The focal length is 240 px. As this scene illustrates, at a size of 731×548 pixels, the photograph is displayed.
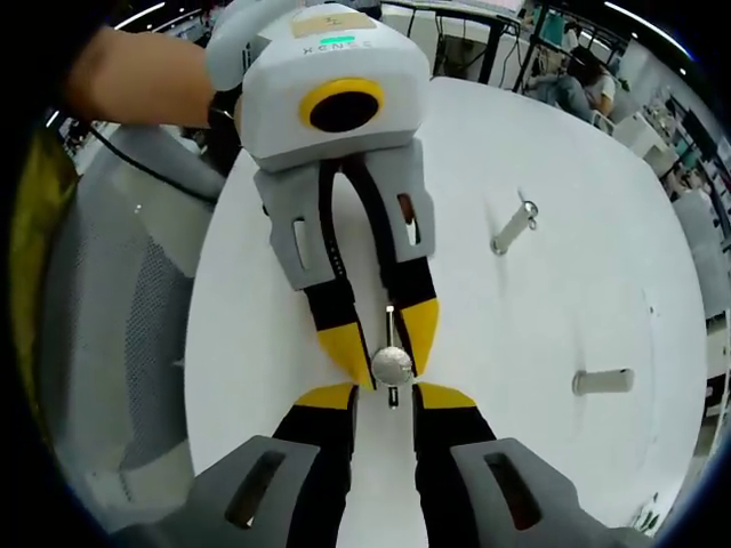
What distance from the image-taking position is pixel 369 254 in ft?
0.66

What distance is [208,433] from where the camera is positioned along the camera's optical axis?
0.14m

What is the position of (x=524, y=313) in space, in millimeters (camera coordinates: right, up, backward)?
(129, -30, -181)

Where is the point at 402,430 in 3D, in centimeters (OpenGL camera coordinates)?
(1.9, -11.0, -15.0)

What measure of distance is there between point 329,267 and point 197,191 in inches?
9.00

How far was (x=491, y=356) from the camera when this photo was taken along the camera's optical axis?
0.17 m

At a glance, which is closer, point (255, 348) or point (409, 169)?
point (409, 169)

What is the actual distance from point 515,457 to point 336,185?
0.808 feet

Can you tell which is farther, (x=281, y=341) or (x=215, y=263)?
(x=215, y=263)

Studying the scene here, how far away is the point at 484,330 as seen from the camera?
0.18 metres

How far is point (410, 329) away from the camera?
0.402 ft

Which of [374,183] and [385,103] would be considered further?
[374,183]

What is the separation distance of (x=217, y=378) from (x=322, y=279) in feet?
0.48

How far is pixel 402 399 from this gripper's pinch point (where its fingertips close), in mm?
45

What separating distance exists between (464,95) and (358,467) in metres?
0.52

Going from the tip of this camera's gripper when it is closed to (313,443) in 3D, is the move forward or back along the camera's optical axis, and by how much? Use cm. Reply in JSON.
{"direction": "back", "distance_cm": 6.3}

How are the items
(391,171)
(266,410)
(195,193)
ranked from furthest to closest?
(195,193) > (266,410) > (391,171)

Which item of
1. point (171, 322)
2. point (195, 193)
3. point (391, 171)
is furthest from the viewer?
point (195, 193)

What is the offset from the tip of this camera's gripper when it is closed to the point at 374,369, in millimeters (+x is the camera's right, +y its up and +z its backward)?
(-5, 19, 16)

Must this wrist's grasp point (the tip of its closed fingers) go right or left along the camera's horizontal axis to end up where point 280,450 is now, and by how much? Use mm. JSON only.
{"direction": "left", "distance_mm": 32}

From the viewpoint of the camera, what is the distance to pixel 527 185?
236mm

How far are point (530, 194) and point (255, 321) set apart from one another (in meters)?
0.32

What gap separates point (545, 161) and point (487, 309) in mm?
260

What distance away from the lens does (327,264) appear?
11.3 cm

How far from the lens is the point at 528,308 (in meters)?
0.18

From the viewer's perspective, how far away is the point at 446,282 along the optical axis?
0.629 feet

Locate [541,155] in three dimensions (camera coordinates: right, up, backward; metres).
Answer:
(0.244, 0.182, -0.263)
